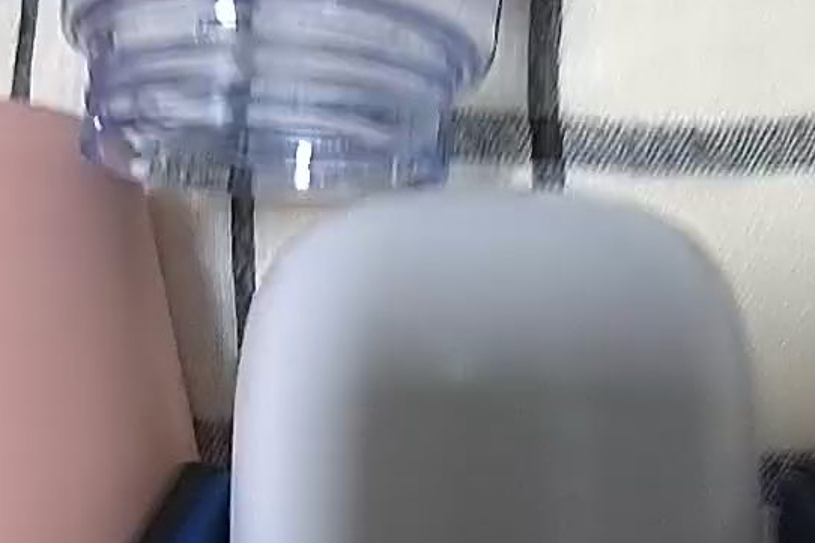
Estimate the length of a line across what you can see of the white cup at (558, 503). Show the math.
True size ≈ 5.7 cm
Opposite edges: (233, 503), (760, 503)
Size in the image = 760 - 233 = 527 px
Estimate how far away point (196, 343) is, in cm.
15.9
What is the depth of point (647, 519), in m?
0.087
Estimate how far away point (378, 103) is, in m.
0.121
